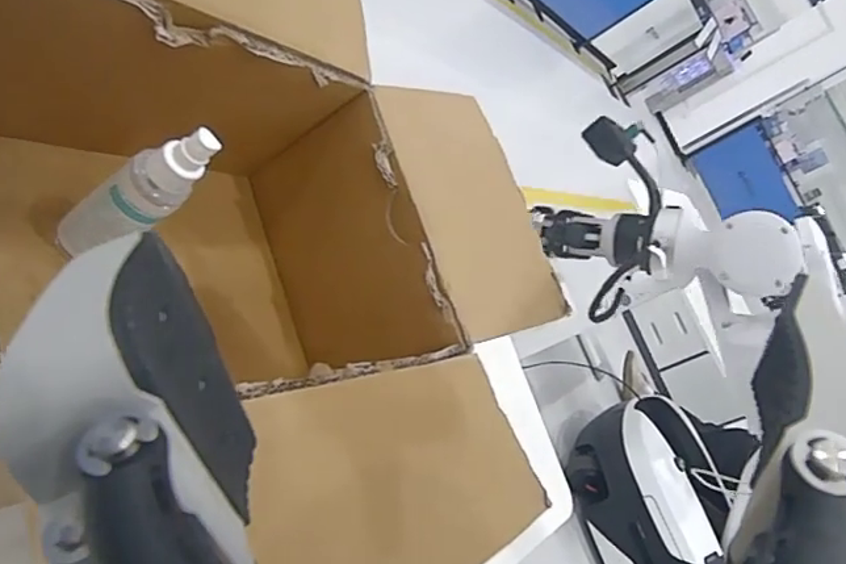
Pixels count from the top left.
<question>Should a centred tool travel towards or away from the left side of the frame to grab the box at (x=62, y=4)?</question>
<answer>Towards</answer>
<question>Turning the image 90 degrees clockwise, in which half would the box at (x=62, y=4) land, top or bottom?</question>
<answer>Top</answer>
